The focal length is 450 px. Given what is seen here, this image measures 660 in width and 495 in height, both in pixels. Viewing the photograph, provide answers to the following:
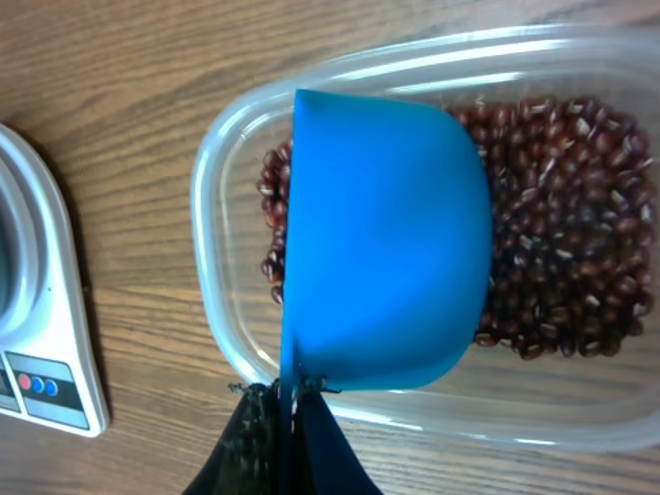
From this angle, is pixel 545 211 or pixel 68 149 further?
pixel 68 149

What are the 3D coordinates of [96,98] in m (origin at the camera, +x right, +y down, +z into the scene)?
(-0.139, -0.089, 0.253)

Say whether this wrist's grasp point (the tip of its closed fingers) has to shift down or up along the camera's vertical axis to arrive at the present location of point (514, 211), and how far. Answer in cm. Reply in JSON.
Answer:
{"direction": "up", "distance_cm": 4.7}

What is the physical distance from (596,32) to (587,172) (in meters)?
0.06

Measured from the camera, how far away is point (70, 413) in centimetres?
29.6

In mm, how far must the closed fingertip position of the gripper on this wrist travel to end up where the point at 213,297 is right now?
80

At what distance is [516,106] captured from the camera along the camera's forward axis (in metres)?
0.16

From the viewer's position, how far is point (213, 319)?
166 mm

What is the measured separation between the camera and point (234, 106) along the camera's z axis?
14.6cm

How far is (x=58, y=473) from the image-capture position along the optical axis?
1.126ft

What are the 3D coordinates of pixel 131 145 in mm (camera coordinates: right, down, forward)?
(-116, -60, 251)

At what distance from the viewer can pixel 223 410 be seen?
10.57 inches

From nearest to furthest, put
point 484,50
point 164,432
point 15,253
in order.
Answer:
point 484,50 < point 15,253 < point 164,432

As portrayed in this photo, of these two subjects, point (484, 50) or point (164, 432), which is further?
point (164, 432)

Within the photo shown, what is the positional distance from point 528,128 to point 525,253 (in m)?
0.04

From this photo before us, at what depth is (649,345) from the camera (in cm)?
18.7

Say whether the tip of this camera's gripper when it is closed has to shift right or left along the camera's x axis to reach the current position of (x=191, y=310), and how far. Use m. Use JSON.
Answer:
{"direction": "left", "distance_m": 0.075}

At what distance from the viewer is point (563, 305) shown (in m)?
0.16

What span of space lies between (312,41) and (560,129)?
0.11 meters

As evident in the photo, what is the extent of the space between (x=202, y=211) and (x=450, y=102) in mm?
113

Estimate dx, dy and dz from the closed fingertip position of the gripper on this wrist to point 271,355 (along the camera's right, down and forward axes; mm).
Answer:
(-25, 26, 154)

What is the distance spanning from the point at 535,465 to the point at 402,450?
6.1 centimetres

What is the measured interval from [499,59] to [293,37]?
0.09 metres

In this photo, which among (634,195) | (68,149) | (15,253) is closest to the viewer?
(634,195)

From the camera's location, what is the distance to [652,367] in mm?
188

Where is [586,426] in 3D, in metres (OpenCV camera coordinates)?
(0.110, 0.077, 0.201)
